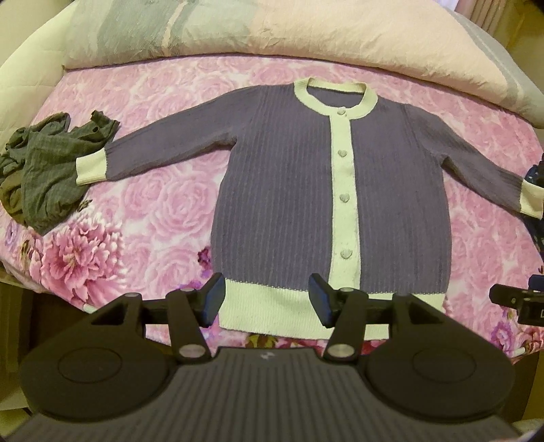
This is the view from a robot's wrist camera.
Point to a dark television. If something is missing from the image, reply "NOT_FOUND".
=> NOT_FOUND
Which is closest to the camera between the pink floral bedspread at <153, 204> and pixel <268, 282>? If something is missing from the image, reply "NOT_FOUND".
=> Pixel <268, 282>
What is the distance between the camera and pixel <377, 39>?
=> 19.3 inches
